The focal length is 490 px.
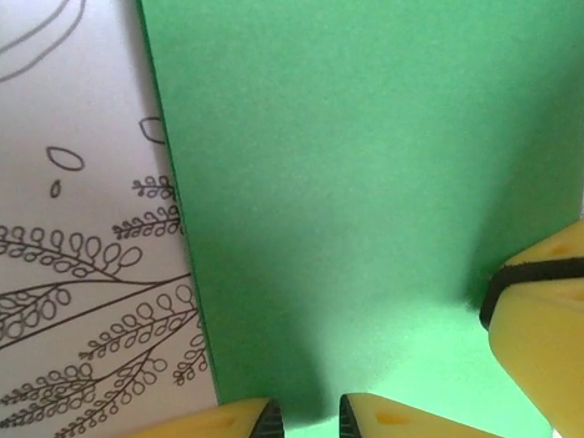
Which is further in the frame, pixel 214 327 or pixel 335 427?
pixel 335 427

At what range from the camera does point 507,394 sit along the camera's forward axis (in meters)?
0.132

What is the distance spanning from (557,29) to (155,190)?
0.305ft

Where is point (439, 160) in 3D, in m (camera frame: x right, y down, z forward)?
(0.029, -0.011, 0.096)

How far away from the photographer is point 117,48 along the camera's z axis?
6.1 centimetres

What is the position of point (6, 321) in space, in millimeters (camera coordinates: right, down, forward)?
(-37, 13, 62)

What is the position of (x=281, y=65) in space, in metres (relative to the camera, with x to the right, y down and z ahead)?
(-0.002, -0.023, 0.072)

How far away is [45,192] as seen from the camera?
0.199ft

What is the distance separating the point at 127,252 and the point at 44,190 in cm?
1.4

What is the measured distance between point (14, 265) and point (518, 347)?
8.7 centimetres

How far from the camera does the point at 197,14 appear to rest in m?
0.064

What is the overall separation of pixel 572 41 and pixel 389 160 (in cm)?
5.8

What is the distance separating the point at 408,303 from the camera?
10.1 cm

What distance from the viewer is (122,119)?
0.064 metres

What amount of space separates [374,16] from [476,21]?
2.5 cm

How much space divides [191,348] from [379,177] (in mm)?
44

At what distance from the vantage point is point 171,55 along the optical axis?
0.211 ft

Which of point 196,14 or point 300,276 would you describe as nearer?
point 196,14

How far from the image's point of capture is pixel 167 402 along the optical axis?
3.07 inches

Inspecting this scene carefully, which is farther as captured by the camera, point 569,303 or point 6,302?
point 569,303

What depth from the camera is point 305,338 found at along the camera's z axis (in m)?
0.089
